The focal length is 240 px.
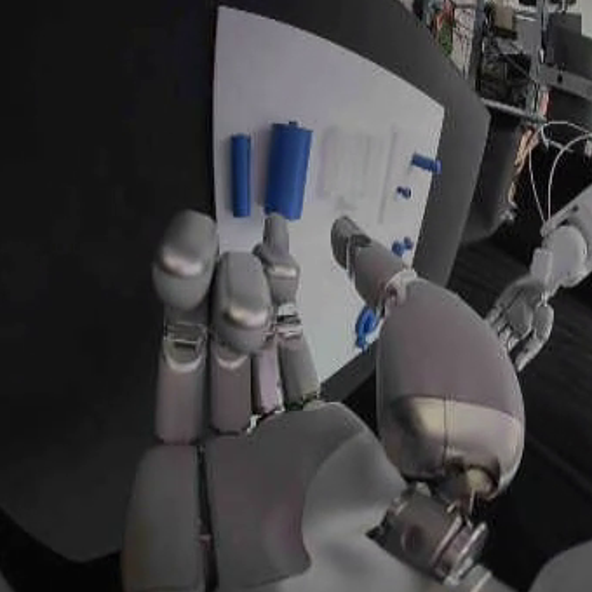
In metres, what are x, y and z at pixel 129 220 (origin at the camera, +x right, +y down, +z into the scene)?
(-0.118, -0.039, 0.140)

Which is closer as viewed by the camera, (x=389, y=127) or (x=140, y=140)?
(x=140, y=140)

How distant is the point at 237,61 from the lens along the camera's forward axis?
128 millimetres

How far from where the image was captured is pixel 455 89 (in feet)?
0.973

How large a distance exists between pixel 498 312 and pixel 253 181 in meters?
0.475

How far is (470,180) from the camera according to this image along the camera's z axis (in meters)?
0.524

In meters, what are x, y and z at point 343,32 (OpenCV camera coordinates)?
(0.039, -0.196, 0.159)

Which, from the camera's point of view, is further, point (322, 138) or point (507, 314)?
point (507, 314)

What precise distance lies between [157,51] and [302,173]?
0.123 meters

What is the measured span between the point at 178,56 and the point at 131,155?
0.197 ft

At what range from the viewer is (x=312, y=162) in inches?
7.96

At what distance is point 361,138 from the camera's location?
22.2cm

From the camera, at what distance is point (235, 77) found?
0.436 ft

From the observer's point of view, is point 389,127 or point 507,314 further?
point 507,314

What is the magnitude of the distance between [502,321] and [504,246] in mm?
2841

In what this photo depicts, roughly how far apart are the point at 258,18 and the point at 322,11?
0.067 metres

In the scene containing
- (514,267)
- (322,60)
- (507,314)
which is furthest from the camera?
(514,267)

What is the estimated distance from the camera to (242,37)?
0.396 ft

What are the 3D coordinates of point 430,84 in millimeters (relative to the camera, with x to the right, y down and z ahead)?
(199, -255, 255)

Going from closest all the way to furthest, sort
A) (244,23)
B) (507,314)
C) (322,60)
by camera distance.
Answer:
(244,23) → (322,60) → (507,314)

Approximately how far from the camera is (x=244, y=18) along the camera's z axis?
0.114 meters

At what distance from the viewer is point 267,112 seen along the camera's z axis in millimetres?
158

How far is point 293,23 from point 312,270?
197mm
